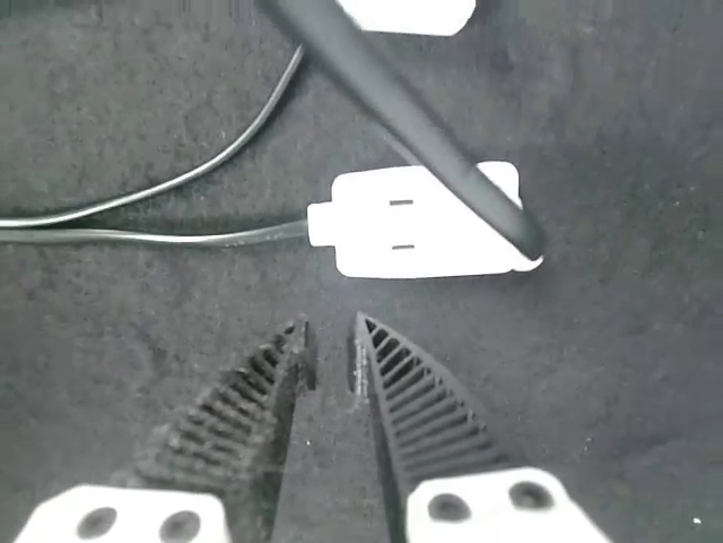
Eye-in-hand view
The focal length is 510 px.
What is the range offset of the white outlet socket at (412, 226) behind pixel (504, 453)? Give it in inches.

The white outlet socket at (412, 226) is farther by 2.2 inches.

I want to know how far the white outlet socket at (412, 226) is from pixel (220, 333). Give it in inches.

Roughly 2.8 inches in a straight line.

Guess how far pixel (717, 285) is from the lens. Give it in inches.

Roughly 6.2 inches.

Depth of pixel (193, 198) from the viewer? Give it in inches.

Estimated at 6.0 inches.

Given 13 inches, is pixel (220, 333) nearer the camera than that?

yes

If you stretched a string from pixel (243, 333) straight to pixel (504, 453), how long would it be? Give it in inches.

Close to 3.9 inches.

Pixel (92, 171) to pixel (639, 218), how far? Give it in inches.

Roughly 6.3 inches in a straight line.

